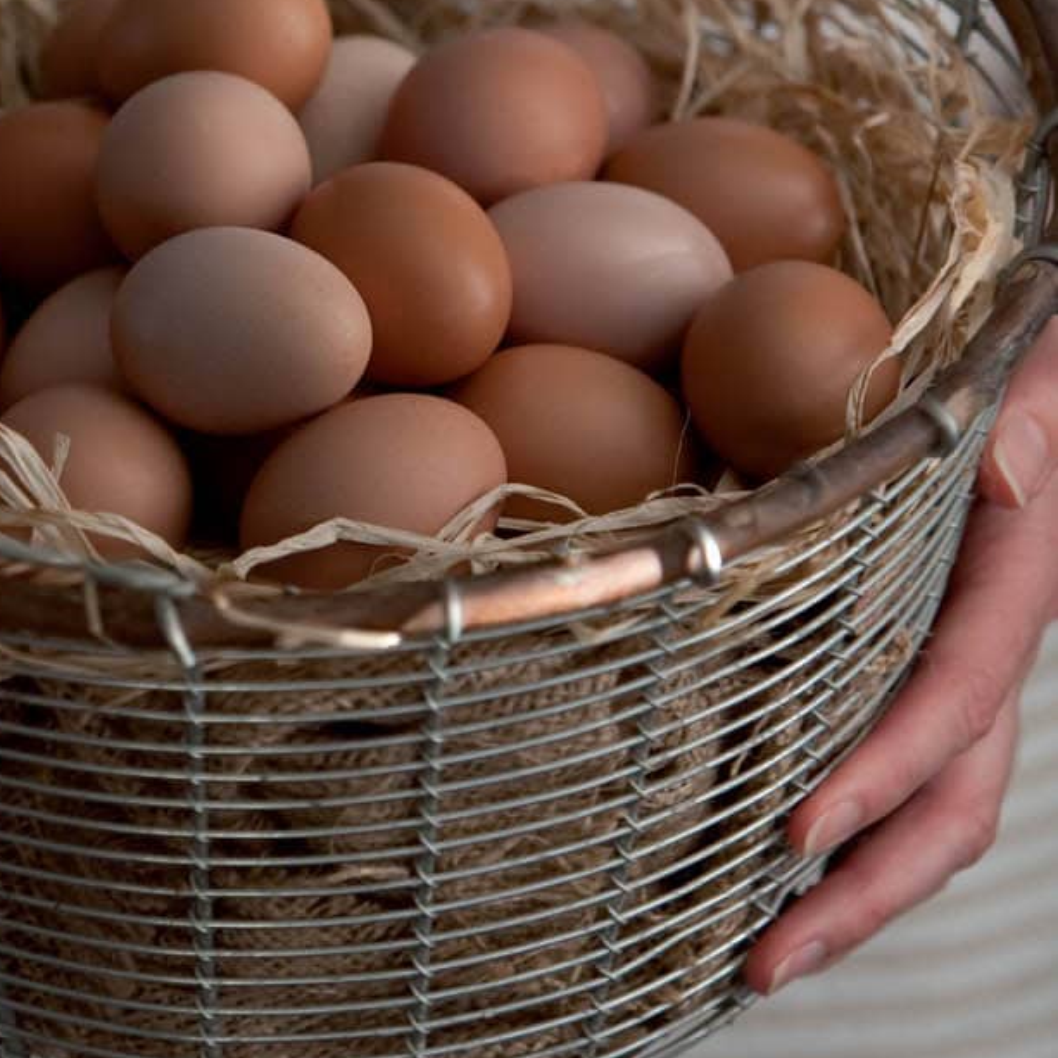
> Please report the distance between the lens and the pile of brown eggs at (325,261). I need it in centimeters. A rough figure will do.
About 73 cm
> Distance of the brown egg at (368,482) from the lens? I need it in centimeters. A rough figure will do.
About 69 cm
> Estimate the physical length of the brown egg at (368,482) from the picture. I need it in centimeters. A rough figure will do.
About 5 cm
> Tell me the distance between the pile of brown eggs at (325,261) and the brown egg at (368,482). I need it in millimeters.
About 59 mm
